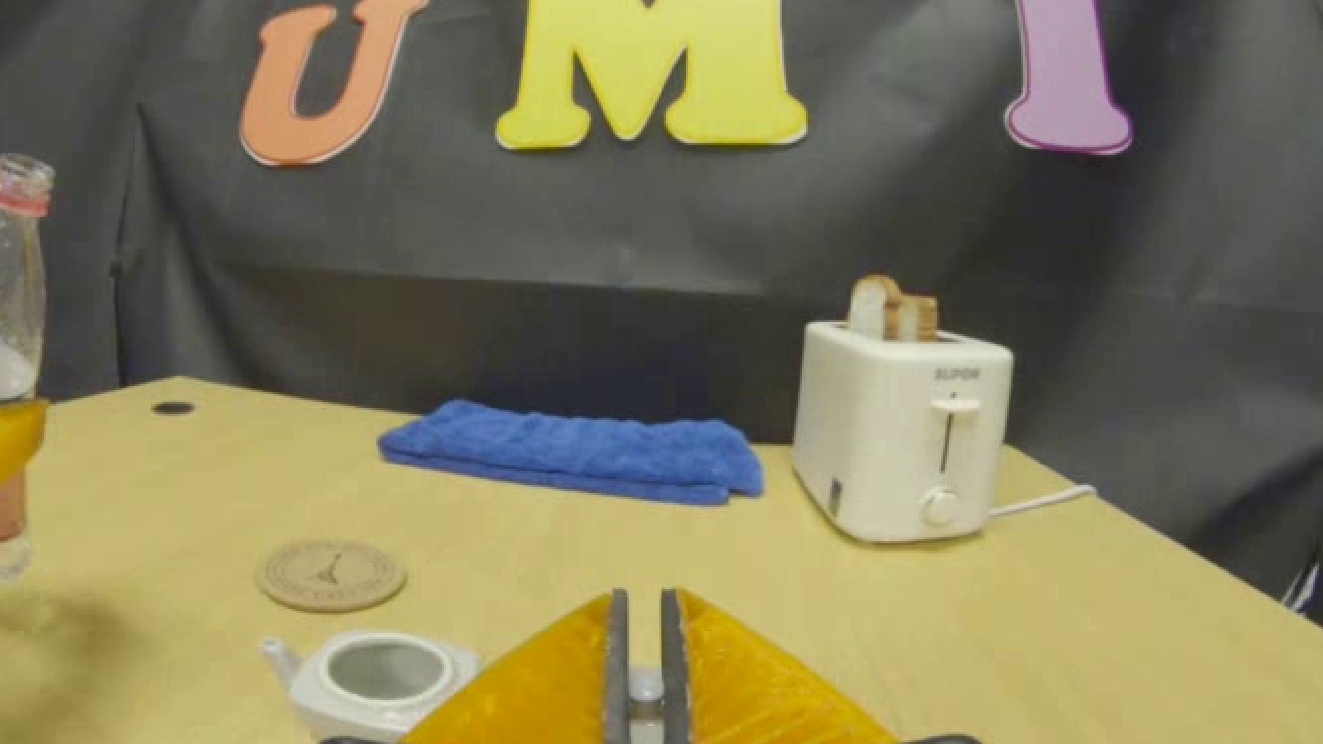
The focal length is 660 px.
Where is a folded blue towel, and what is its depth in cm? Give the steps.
Location: (566, 452)
Edge pixels: (379, 437), (763, 467)
Size in pixels = sqrt((763 - 379)^2 + (467 - 437)^2) = 385 px
Real size: about 38.4 cm
Distance = focal length * real size / size in pixels = 660 * 38.4 / 385 = 65.8 cm
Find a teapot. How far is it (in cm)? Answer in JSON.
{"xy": [371, 675], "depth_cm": 19.8}
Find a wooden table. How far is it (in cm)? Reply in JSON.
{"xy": [1125, 695], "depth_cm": 22.0}
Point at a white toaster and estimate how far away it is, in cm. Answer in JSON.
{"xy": [900, 432], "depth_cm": 43.9}
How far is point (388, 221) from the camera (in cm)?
77.8
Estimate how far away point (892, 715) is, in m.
0.249
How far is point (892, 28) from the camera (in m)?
0.600
